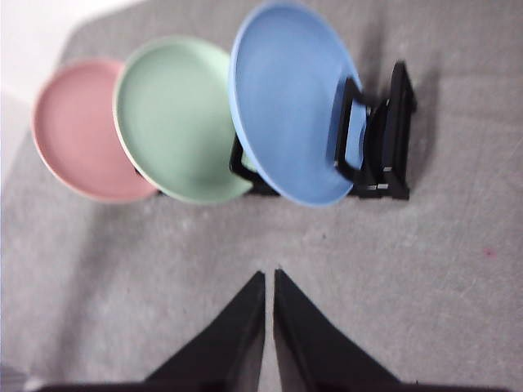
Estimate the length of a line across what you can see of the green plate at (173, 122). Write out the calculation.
True size ≈ 18.2 cm
Edge pixels: (162, 39), (191, 202)
Apparent size = sqrt((191 - 162)^2 + (202 - 39)^2) = 166 px
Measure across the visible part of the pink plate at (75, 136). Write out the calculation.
True size ≈ 17.9 cm
Edge pixels: (69, 66), (104, 201)
Apparent size = sqrt((104 - 69)^2 + (201 - 66)^2) = 139 px
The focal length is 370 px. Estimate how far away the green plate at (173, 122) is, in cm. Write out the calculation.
Distance from the camera = focal length * true size / apparent size = 370 * 18.2 / 166 = 40.6 cm
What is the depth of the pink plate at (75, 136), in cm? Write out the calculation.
Distance from the camera = focal length * true size / apparent size = 370 * 17.9 / 139 = 47.6 cm
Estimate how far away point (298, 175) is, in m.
0.363
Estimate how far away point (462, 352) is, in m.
0.315
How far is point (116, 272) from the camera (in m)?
0.553
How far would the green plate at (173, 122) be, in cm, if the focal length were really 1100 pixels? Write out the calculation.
Distance from the camera = focal length * true size / apparent size = 1100 * 18.2 / 166 = 120.6 cm
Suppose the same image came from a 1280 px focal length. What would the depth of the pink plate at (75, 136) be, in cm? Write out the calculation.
Distance from the camera = focal length * true size / apparent size = 1280 * 17.9 / 139 = 164.8 cm
